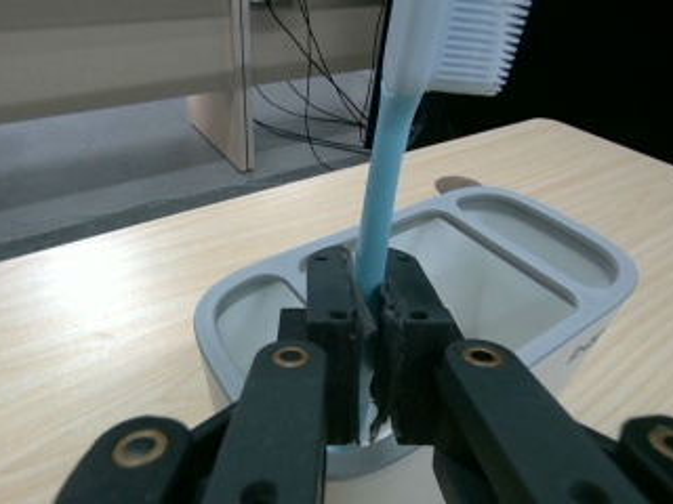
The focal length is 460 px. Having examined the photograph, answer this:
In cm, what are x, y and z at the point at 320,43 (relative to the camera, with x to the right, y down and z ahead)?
(-5.6, -73.0, 158.9)

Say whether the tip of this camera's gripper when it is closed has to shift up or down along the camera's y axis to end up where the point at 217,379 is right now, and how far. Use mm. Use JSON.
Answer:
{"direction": "down", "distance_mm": 25}

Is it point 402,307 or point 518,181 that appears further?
point 518,181

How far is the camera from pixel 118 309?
0.285 m

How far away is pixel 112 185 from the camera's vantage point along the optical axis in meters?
1.639

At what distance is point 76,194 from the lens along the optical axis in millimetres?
1584

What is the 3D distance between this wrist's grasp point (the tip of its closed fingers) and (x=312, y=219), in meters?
0.270

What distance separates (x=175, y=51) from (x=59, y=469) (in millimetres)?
1395

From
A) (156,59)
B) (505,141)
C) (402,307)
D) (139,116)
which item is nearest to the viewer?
(402,307)

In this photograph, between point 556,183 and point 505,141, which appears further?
point 505,141

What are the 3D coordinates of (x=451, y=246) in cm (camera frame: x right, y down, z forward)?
(4.7, -0.2, 18.9)

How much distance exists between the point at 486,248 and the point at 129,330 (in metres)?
0.212

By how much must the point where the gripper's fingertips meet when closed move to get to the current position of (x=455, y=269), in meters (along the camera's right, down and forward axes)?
(0.044, 0.000, 0.079)

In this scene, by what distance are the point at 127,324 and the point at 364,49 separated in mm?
1645

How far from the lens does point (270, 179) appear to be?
173.6 cm

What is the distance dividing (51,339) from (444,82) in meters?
0.271

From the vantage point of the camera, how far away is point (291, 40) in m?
1.524

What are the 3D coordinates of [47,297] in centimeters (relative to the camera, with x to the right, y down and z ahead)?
(-18.8, 2.9, 28.8)

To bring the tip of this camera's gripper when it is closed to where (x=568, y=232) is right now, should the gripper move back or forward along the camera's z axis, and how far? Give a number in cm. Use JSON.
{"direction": "forward", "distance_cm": 6.8}

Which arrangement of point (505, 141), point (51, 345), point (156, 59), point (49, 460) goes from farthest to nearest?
point (156, 59), point (505, 141), point (51, 345), point (49, 460)

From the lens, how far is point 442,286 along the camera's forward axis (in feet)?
0.670

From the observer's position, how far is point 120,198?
157.7cm

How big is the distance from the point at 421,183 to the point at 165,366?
29.2cm

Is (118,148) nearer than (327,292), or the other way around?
(327,292)

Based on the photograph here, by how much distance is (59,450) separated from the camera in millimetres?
211

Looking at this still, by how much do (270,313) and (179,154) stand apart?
1.871 m

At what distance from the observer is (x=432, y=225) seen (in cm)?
18.9
